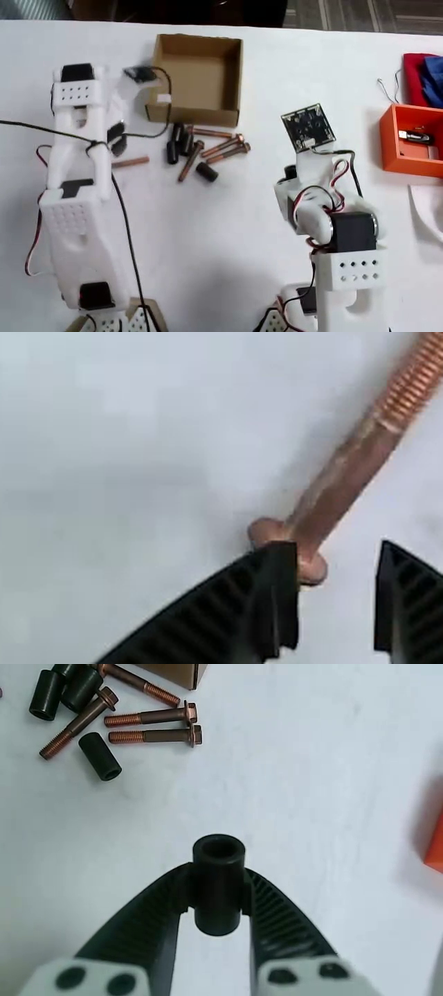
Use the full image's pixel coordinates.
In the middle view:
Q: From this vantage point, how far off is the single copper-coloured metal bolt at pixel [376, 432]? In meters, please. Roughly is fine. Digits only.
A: 0.15
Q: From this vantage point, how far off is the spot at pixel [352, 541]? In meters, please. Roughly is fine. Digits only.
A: 0.18
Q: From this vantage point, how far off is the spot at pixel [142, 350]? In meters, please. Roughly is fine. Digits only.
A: 0.16
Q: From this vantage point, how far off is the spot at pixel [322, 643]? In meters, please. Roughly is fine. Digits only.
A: 0.19
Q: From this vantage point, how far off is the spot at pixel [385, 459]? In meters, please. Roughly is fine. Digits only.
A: 0.15
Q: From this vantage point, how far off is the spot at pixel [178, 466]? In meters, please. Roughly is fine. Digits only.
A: 0.17
